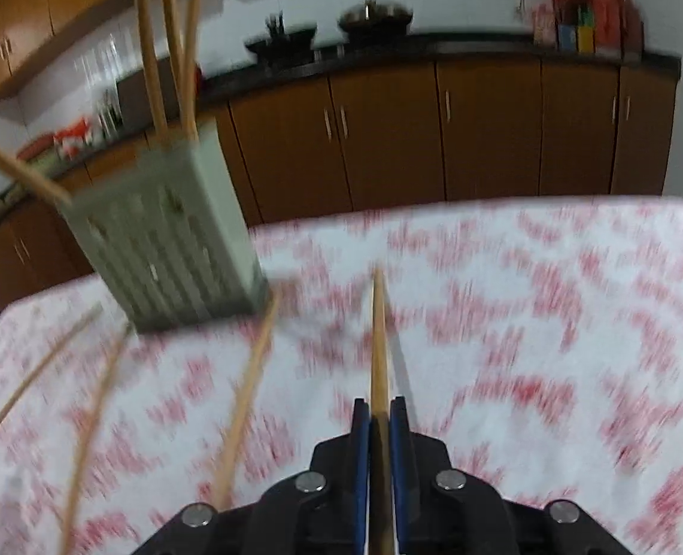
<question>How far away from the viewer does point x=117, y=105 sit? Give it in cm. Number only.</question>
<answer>163.5</answer>
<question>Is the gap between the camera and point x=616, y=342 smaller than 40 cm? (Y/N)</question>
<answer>Y</answer>
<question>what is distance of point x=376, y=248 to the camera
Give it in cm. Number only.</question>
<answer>33.0</answer>
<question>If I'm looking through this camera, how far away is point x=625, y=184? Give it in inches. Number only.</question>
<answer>50.6</answer>
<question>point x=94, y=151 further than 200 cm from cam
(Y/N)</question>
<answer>N</answer>
